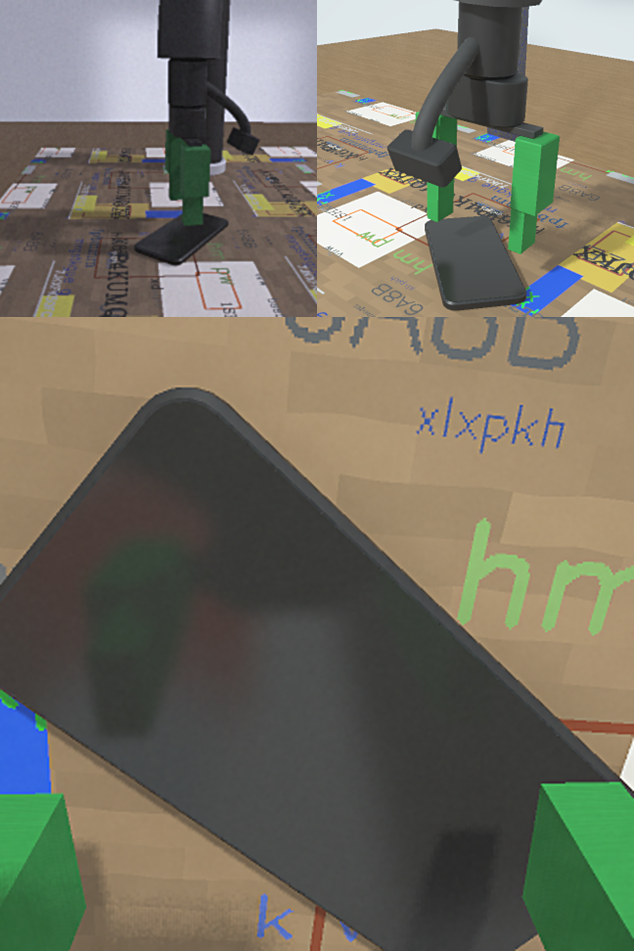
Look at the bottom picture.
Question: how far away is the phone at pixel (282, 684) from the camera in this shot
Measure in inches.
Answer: around 4.6 inches

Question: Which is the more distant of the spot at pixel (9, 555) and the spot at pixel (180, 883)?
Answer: the spot at pixel (180, 883)

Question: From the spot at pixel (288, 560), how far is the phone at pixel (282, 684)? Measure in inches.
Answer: around 1.0 inches

